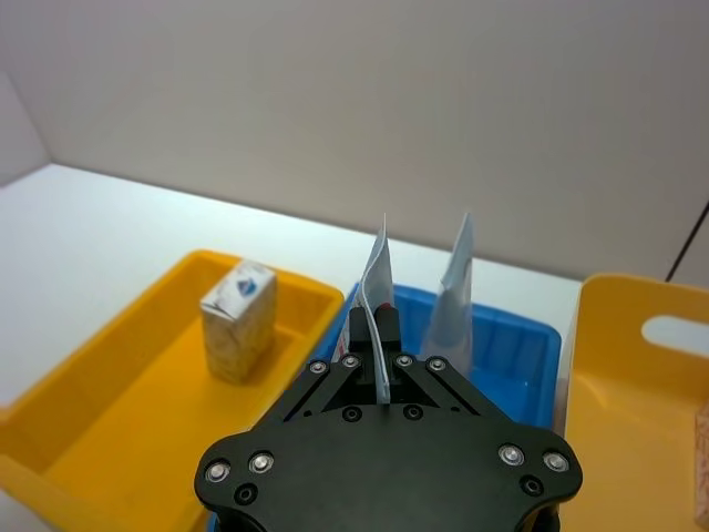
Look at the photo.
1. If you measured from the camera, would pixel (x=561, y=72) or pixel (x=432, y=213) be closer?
pixel (x=561, y=72)
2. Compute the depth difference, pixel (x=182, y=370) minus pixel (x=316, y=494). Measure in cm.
30.3
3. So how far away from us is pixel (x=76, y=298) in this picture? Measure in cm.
49.2
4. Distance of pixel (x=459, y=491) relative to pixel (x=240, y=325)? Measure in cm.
25.9
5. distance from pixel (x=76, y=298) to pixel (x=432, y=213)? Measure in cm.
42.2
